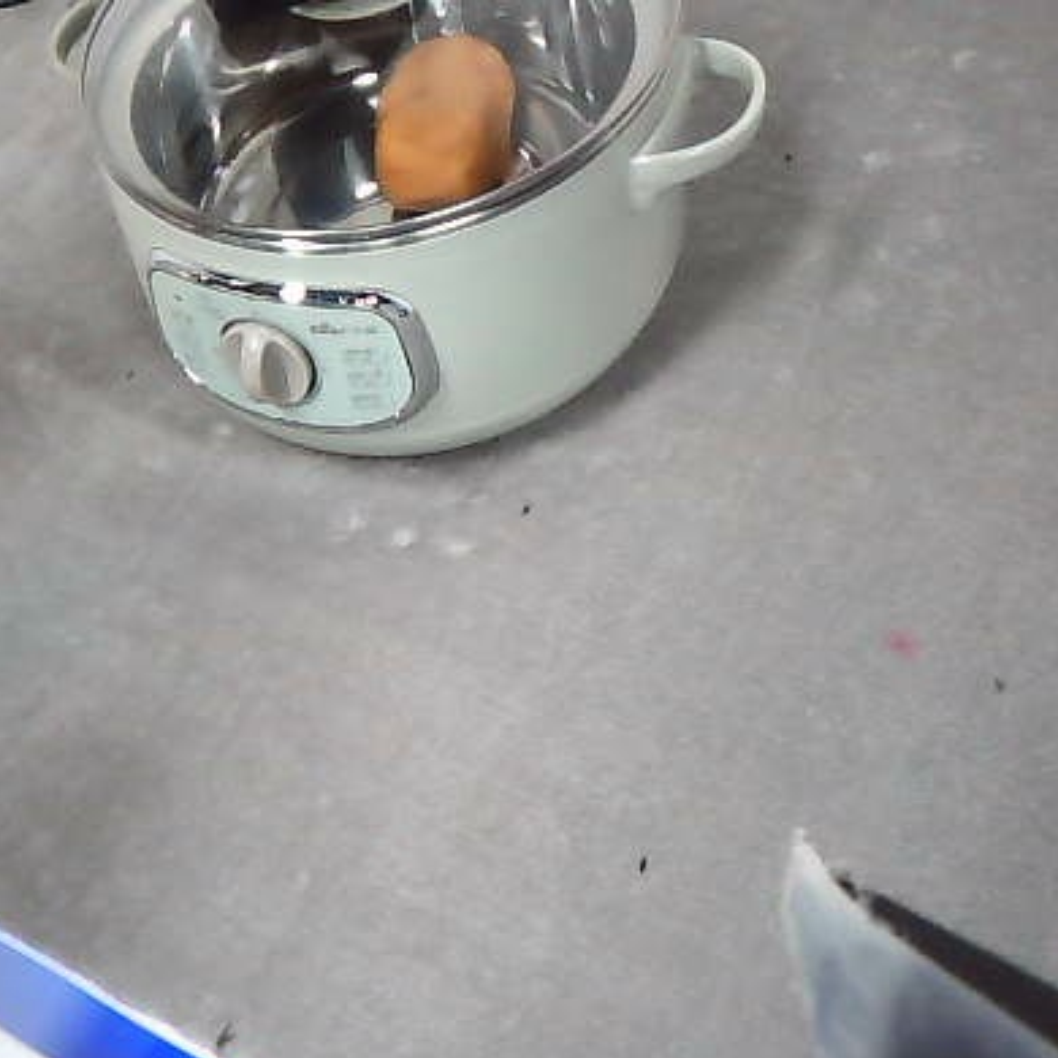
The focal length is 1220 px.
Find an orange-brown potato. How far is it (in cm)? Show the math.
Position in the image: (448, 123)
Edges: (378, 124), (514, 124)
Size in the image = 514 - 378 = 136 px
Real size ≈ 5.8 cm
Depth = focal length × real size / size in the image = 1220 × 5.8 / 136 = 52.0 cm
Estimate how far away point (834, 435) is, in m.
0.518
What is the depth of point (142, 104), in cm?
52.3
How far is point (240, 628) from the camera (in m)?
0.518
